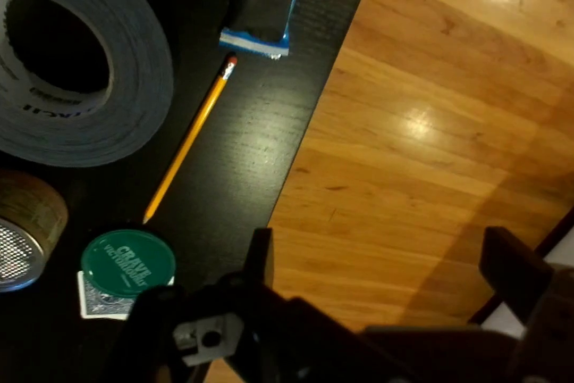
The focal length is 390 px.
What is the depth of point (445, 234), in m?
1.52
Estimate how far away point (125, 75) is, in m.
0.26
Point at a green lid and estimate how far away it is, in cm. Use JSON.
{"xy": [128, 263], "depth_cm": 39.0}
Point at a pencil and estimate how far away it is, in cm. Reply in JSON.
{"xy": [190, 141], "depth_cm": 33.7}
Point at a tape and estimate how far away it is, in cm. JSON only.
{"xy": [140, 106], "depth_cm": 26.8}
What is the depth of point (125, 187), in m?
0.35
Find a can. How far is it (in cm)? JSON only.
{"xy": [16, 212], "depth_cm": 29.4}
